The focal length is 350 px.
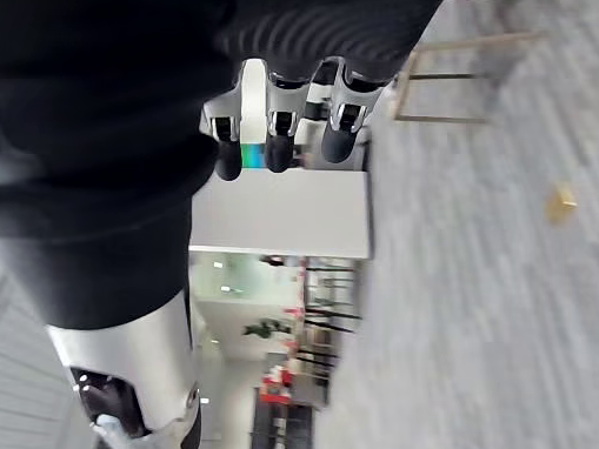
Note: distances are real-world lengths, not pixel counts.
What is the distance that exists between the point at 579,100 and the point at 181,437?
1.31 m

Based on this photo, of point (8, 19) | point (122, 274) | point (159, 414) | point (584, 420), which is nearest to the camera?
point (8, 19)

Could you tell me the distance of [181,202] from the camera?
60 mm

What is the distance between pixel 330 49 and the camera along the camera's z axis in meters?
0.07

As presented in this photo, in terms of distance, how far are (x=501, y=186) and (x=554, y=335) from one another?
561mm

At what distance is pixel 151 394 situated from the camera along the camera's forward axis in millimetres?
82

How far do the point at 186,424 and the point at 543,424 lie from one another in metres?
1.28

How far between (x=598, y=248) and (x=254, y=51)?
45.15 inches

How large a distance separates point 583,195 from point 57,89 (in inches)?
48.73

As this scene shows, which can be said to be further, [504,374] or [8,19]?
[504,374]

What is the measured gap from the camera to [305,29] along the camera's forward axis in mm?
67

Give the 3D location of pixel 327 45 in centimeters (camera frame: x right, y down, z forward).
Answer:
(0.5, -3.6, 7.2)

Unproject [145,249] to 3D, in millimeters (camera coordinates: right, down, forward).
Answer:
(-28, 5, 62)

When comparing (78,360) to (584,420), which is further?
(584,420)

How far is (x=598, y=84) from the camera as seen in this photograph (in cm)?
99.0

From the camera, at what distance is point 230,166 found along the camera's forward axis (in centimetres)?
17.7

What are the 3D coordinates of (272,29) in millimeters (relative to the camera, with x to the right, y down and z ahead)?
(-5, -35, 64)

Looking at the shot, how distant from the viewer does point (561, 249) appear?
1.06m

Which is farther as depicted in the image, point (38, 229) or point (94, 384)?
point (94, 384)

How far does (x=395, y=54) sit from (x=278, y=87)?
0.07 meters

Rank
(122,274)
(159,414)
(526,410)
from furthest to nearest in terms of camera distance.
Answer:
(526,410)
(159,414)
(122,274)

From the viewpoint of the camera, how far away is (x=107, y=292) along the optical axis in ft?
0.21

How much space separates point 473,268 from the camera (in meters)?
1.51
